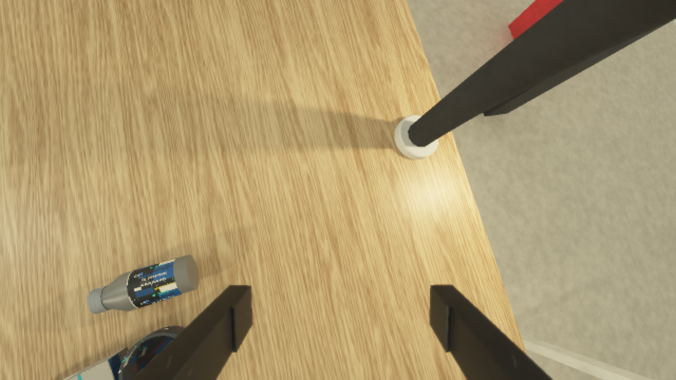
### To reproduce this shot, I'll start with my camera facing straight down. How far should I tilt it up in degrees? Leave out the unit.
19

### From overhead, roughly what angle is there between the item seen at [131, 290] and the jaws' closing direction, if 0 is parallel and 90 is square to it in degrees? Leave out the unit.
17

